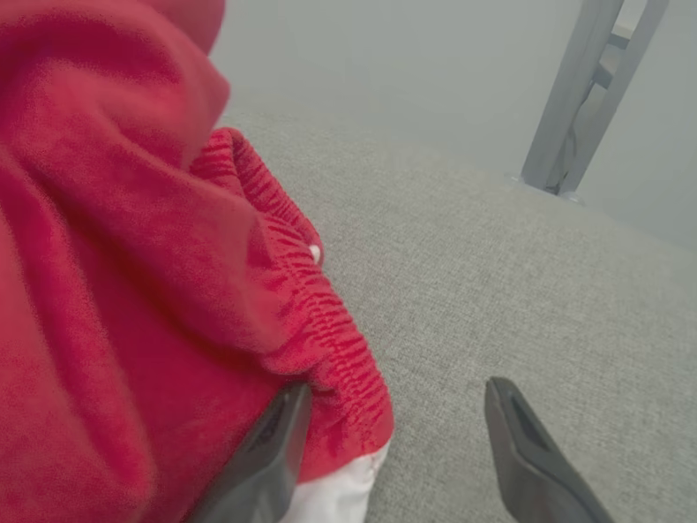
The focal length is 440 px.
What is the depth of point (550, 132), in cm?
51.1
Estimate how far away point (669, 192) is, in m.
0.483
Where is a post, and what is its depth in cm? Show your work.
Pixel: (576, 97)
Opposite edges: (558, 72), (619, 103)
Size in pixels = √((619 − 558)² + (103 − 72)²) = 68 px
Physical size ≈ 7.4 cm
Depth = focal length × physical size ÷ size in pixels = 440 × 7.4 ÷ 68 = 47.9 cm
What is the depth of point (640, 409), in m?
0.157
